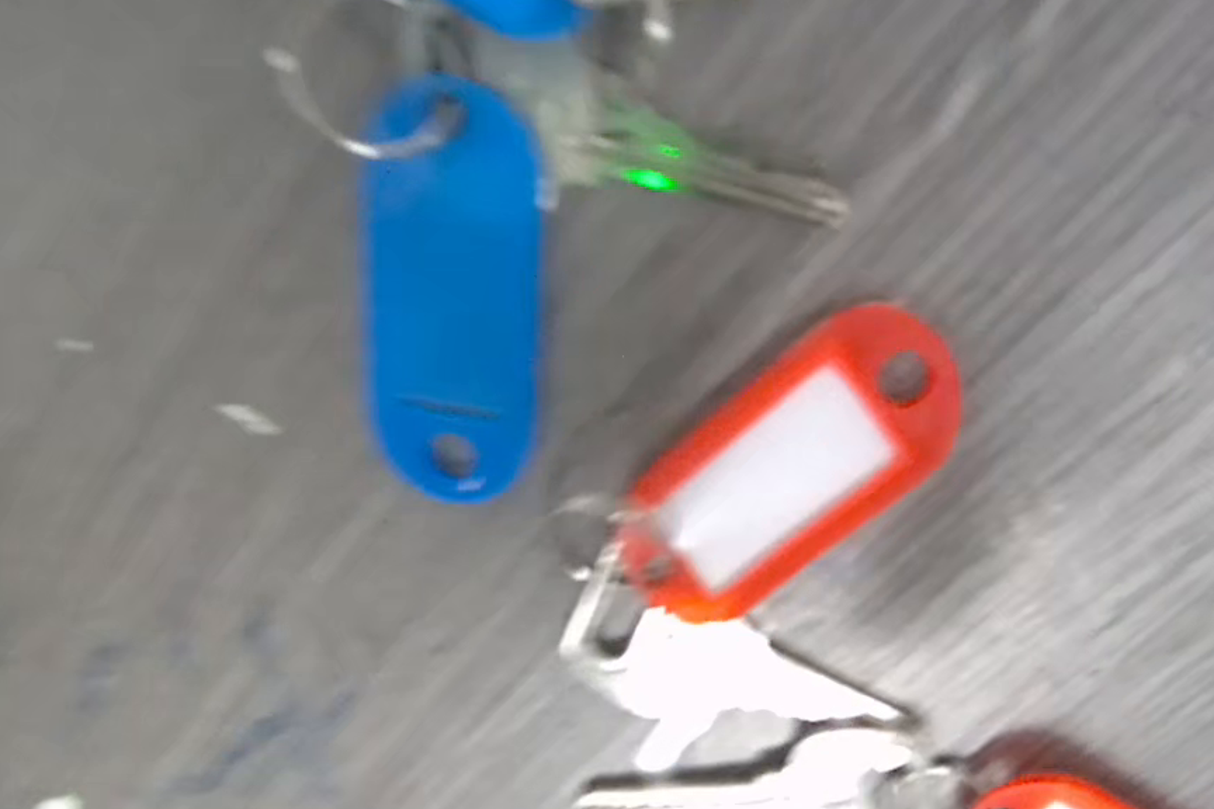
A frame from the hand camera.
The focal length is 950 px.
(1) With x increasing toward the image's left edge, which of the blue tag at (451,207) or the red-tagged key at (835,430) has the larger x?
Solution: The blue tag
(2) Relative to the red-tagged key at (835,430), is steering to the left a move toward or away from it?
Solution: Away from
